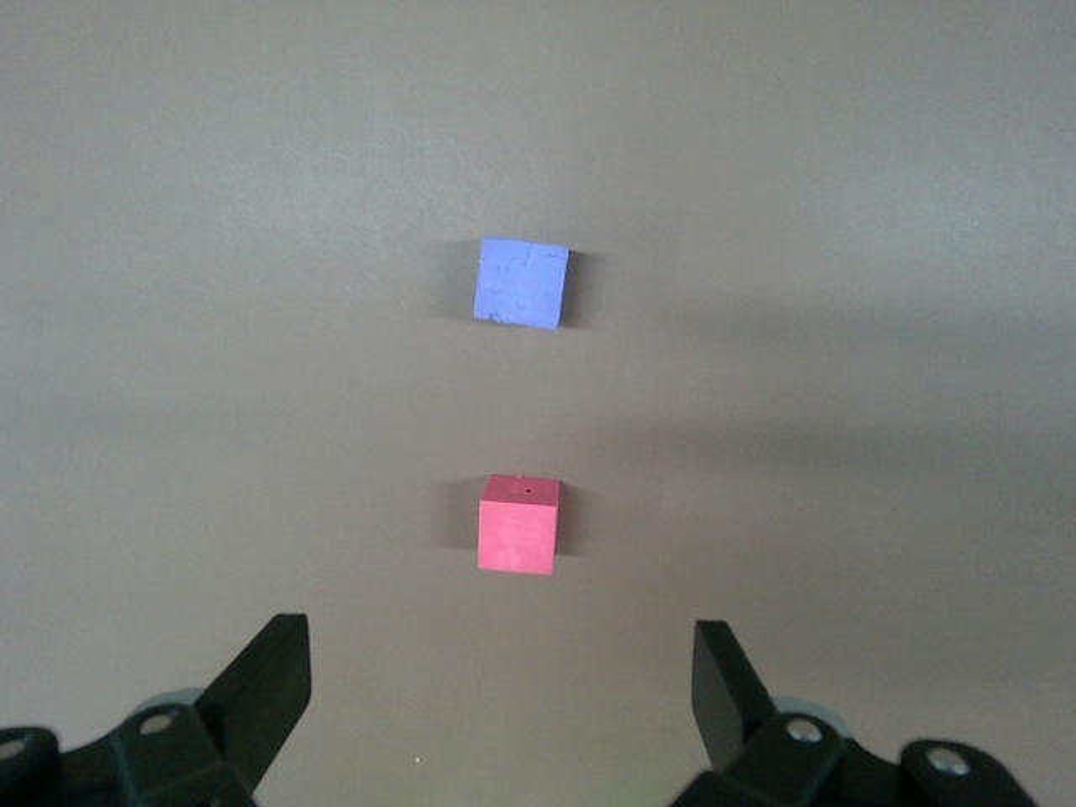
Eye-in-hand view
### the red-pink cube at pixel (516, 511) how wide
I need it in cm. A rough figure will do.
Close to 6 cm.

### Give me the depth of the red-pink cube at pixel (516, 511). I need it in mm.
I'd estimate 507 mm.

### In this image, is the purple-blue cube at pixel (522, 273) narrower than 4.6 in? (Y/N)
Y.

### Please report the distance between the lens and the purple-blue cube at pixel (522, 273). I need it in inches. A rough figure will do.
Close to 18 in.

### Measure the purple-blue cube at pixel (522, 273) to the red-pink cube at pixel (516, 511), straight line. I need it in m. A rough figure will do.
approx 0.18 m

